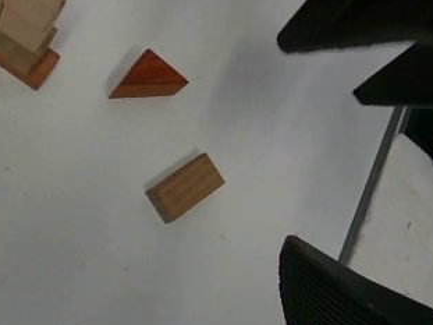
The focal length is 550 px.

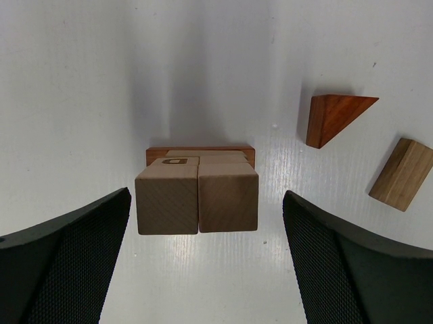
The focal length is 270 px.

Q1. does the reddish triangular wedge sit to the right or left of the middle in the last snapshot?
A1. right

